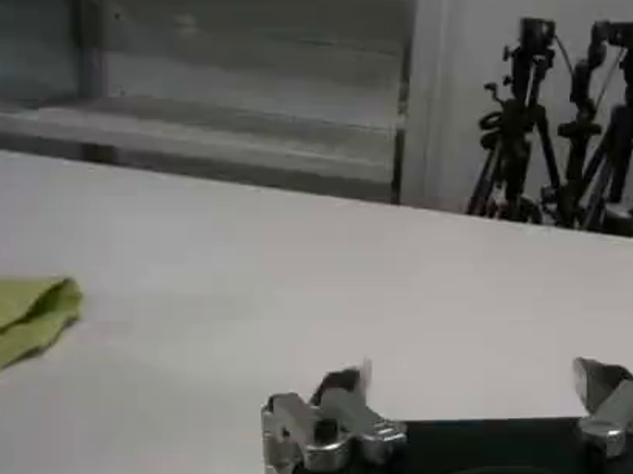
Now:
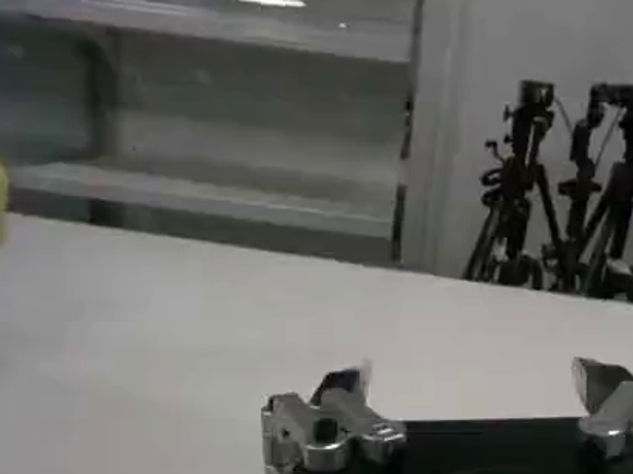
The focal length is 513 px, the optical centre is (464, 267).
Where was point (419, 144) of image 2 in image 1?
[417, 85]
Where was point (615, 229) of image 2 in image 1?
[614, 172]
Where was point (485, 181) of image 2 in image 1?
[483, 125]
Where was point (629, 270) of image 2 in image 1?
[627, 214]
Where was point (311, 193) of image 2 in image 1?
[307, 137]
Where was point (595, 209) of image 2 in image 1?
[594, 152]
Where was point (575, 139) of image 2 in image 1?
[575, 80]
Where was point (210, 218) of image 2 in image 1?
[206, 164]
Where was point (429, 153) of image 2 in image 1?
[427, 96]
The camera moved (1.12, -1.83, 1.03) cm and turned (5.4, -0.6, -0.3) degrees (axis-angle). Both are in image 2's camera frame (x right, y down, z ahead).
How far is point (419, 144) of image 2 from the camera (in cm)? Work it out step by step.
Match in image 1: (417, 85)
Lens distortion: small
Without the rotation = (417, 85) rotated by (-5.4, 0.6, 0.3) degrees = (424, 138)
Shift in y = 138 - 144 = -6 px, too small to triangulate
Depth by eye ≈ 140.0 cm
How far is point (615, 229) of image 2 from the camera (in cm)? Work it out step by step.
Match in image 1: (614, 172)
Lens distortion: small
Without the rotation = (614, 172) rotated by (-5.4, 0.6, 0.3) degrees = (618, 222)
Shift in y = 222 - 229 = -7 px, too small to triangulate
Depth by eye ≈ 124.2 cm
